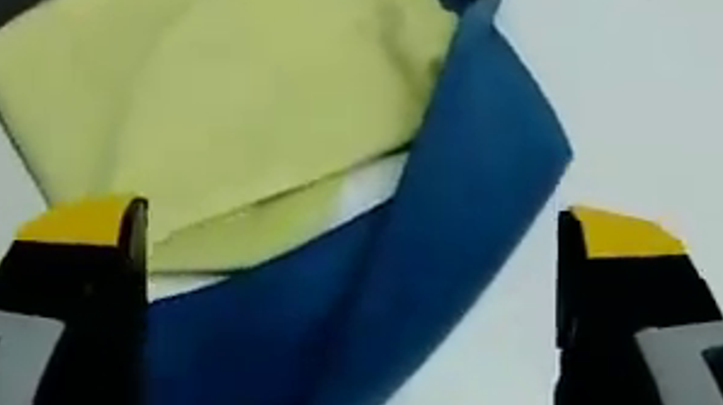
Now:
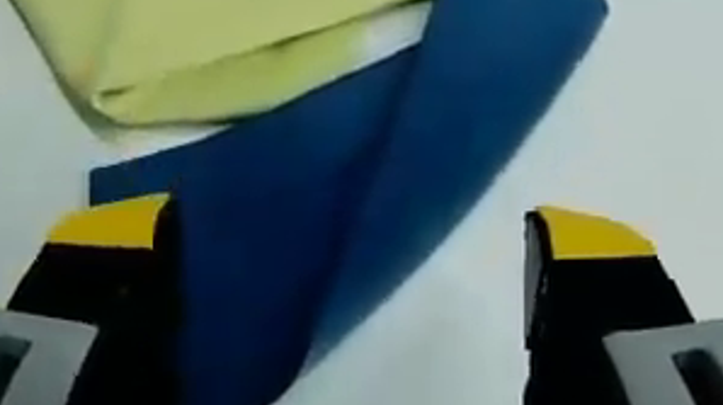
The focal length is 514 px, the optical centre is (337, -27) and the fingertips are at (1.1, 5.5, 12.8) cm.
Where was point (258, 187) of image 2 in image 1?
[244, 334]
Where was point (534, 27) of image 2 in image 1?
[501, 178]
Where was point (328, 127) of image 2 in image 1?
[304, 284]
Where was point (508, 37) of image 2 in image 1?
[476, 189]
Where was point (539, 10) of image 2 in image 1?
[507, 160]
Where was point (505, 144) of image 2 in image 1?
[467, 293]
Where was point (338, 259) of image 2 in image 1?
[314, 390]
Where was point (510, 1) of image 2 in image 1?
[480, 150]
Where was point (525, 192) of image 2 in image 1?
[482, 348]
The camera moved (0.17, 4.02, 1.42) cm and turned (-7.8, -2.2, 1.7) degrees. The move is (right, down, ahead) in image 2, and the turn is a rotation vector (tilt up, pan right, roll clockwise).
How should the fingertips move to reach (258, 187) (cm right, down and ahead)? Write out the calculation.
Match in image 1: (244, 334)
Lens distortion: too large to triangulate
Estimated depth: about 15.0 cm
Right of the camera: about -2.5 cm
Down from the camera: about 6.7 cm
Offset = (right, down, depth) - fingertips = (-2.5, 6.7, 15.0) - (1.1, 5.5, 12.8) = (-3.6, 1.2, 2.2) cm
Would closing now pinch that exact spot? no
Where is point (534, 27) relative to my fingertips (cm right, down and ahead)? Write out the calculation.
Match in image 1: (501, 178)
Lens distortion: too large to triangulate
Estimated depth: about 21.2 cm
Right of the camera: about 8.6 cm
Down from the camera: about 2.4 cm
Offset = (right, down, depth) - fingertips = (8.6, 2.4, 21.2) - (1.1, 5.5, 12.8) = (7.5, -3.1, 8.4) cm
Would closing now pinch that exact spot? no
